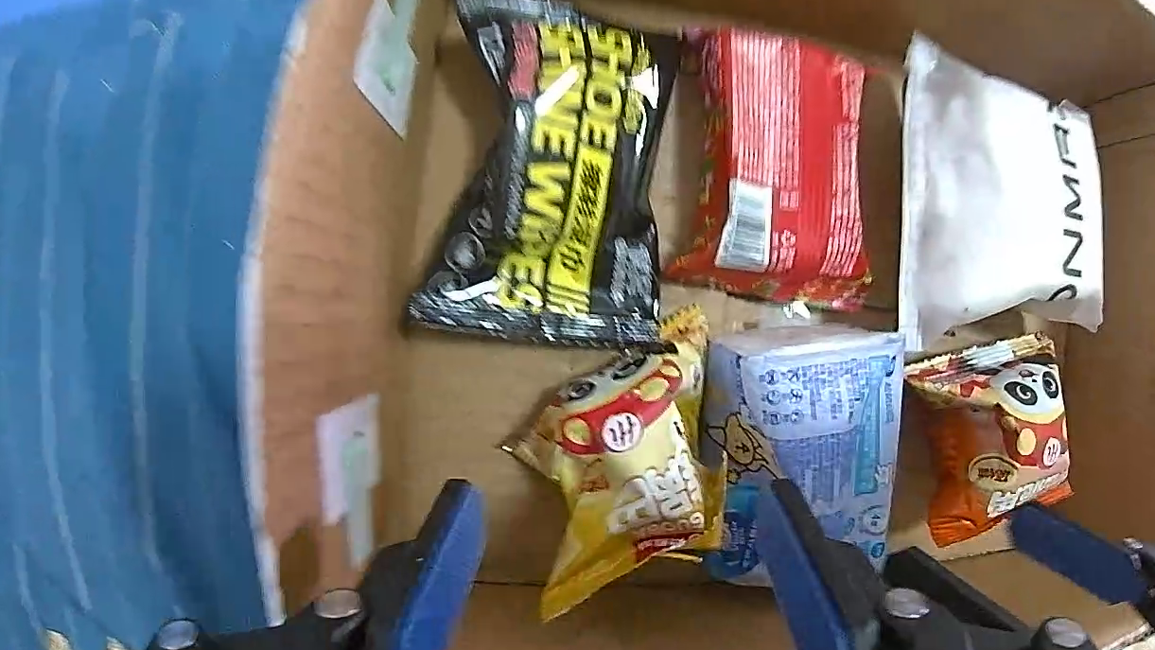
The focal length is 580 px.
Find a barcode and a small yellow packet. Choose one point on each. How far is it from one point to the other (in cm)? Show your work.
Barcode: at (746, 229), depth ≈ 17.9 cm
Small yellow packet: at (615, 438), depth ≈ 15.5 cm
Difference in the image plane ≈ 7.4 cm
Depth difference = 17.9 - 15.5 = 2.4 cm
Straight-line distance = √(difference in the image plane² + depth difference²) = √(7.4² + 2.4²) = 7.8 cm
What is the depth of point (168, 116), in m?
0.172
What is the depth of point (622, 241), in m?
0.188
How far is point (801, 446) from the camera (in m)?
0.171
